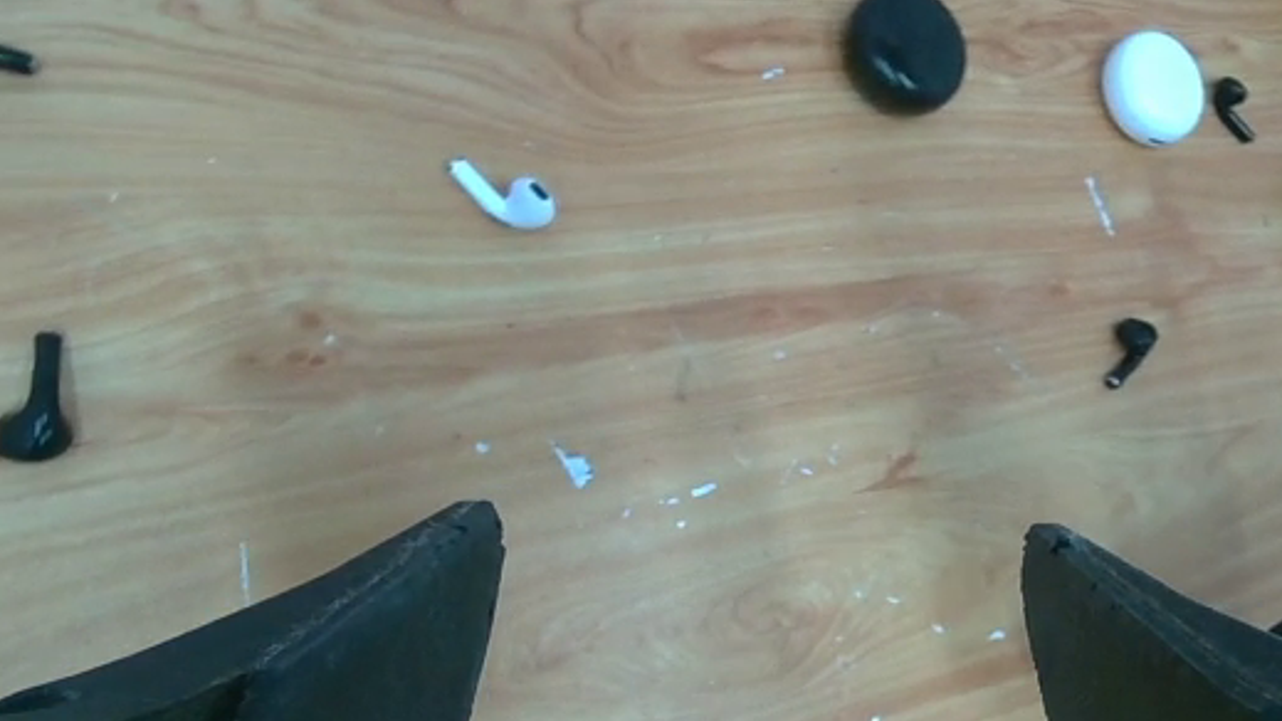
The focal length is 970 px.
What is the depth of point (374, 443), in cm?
26.8
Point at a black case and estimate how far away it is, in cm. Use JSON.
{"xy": [905, 48], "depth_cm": 34.8}
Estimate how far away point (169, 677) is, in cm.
8.0
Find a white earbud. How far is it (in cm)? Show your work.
Pixel: (524, 208)
Endpoints: (461, 185), (556, 211)
Apparent span = √((556 - 461)² + (211 - 185)²) = 98 px
Physical span ≈ 2.9 cm
Depth = focal length × physical span / apparent span = 970 × 2.9 / 98 = 28.7 cm
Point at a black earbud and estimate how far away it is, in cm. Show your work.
Pixel: (1135, 349)
Endpoints: (1128, 379), (1136, 320)
Apparent span = √((1136 - 1128)² + (379 - 320)²) = 60 px
Physical span ≈ 2.5 cm
Depth = focal length × physical span / apparent span = 970 × 2.5 / 60 = 40.4 cm
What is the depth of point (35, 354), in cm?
23.2
